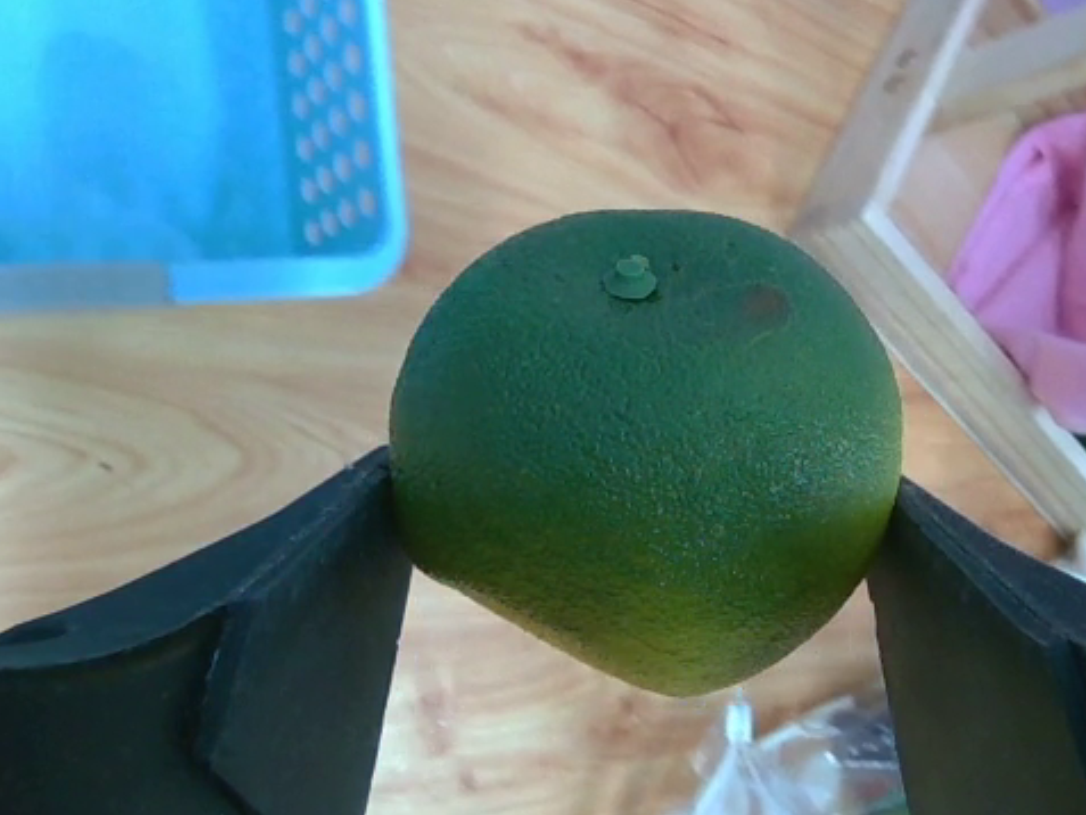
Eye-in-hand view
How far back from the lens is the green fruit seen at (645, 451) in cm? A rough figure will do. 11
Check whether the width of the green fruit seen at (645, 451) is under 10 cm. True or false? true
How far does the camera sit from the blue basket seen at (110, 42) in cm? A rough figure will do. 29
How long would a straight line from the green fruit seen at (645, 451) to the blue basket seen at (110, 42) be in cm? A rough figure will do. 29
